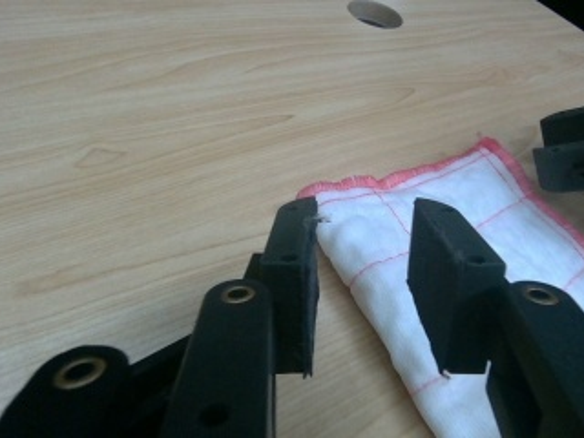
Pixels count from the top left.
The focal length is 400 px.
Is it pixel <53, 84> or pixel <309, 305> that's closer to the camera?
pixel <309, 305>
What depth would a depth sensor at the camera report for pixel <579, 201>? Measure in cm.
22.3 centimeters
What depth would a depth sensor at the camera report for pixel <302, 62>? Measure in cm.
26.6 centimeters
